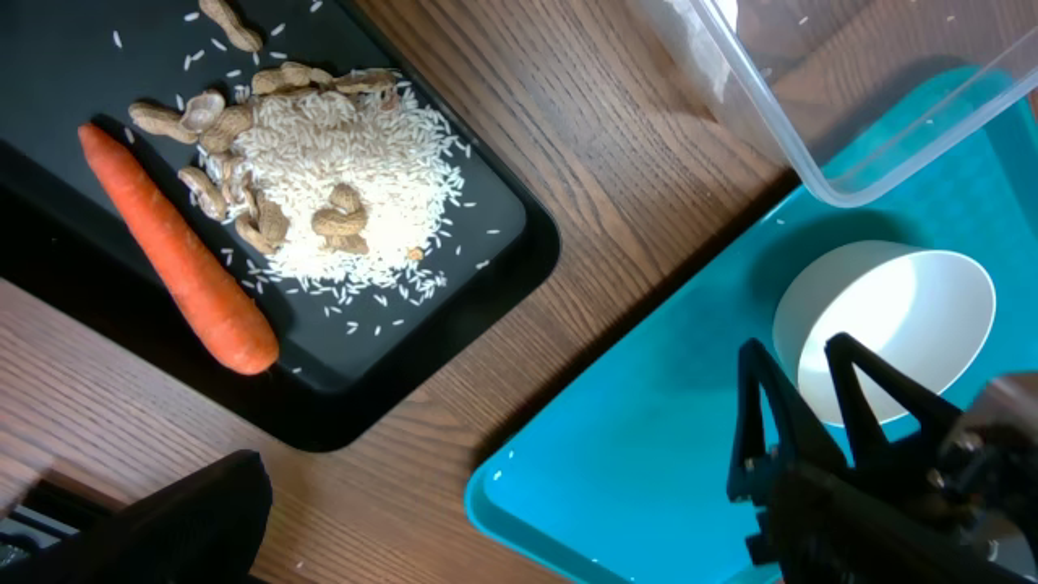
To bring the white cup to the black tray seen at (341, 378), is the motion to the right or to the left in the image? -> left
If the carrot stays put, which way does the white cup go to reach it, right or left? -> left
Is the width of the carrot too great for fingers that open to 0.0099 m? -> yep
